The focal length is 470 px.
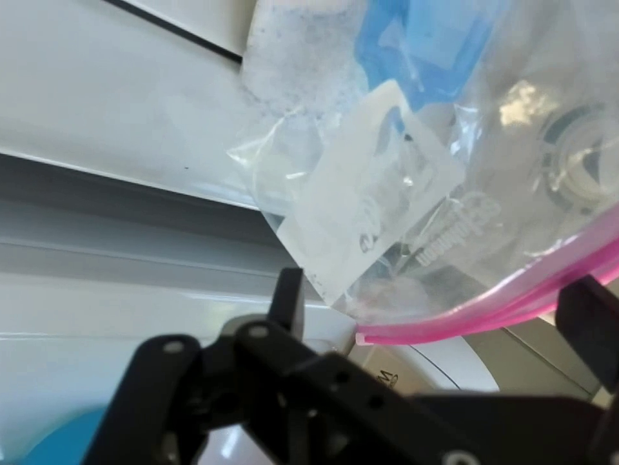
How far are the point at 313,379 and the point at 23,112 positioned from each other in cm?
20.8

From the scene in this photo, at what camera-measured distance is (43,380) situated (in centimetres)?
30.1

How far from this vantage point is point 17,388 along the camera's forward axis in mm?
295

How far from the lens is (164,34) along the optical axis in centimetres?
24.4

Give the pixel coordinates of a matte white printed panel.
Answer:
(343, 213)

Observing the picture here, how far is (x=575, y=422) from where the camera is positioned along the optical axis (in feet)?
0.28

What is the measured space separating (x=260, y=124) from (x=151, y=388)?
0.728 ft

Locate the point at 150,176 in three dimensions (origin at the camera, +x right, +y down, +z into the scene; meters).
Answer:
(-0.089, -0.031, 0.273)

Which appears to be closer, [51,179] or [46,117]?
[46,117]

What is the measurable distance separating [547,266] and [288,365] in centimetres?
9.9

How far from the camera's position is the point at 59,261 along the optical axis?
290 mm

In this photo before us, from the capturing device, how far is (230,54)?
0.27 meters

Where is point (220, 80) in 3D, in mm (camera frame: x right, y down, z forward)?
(-50, -85, 270)

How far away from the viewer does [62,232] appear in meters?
0.31

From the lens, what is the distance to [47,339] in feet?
0.95

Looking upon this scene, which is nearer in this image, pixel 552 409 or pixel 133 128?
pixel 552 409

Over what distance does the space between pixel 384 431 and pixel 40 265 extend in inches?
10.36

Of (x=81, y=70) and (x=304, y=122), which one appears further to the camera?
(x=304, y=122)
